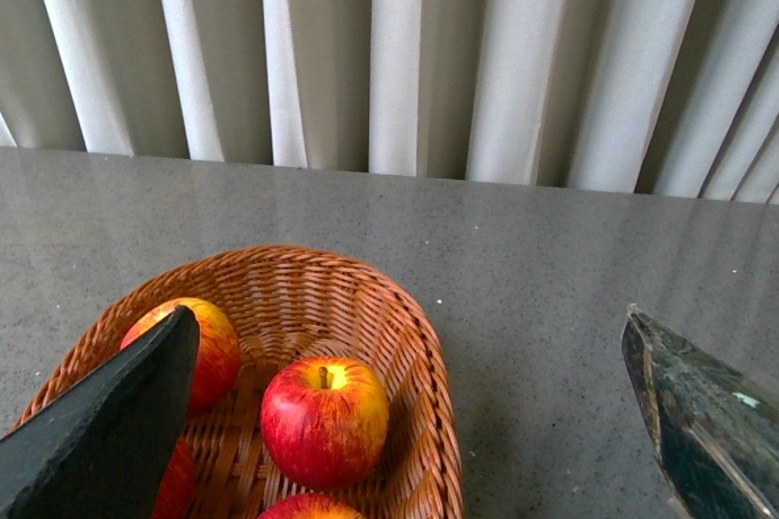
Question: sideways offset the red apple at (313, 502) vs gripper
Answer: Left by 2.9 centimeters.

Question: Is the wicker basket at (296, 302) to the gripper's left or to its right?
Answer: Left.

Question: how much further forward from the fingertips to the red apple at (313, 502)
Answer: 6.4 centimeters.

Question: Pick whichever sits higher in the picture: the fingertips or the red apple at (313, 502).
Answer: The fingertips.

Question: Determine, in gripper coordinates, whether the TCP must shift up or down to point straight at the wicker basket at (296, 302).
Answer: Down.

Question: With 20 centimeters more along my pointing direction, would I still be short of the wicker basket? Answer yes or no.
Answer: Yes.

